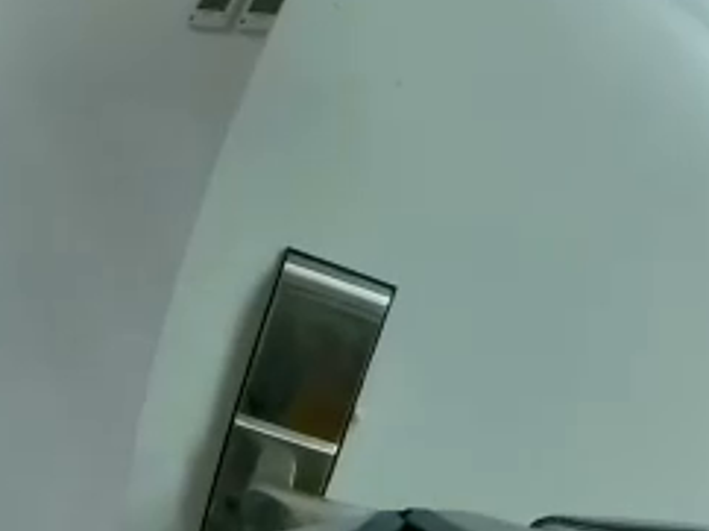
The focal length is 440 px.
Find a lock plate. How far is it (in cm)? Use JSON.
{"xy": [294, 394], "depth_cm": 24.8}
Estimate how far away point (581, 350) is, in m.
0.279
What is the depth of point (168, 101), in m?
0.725
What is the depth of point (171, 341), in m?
0.244
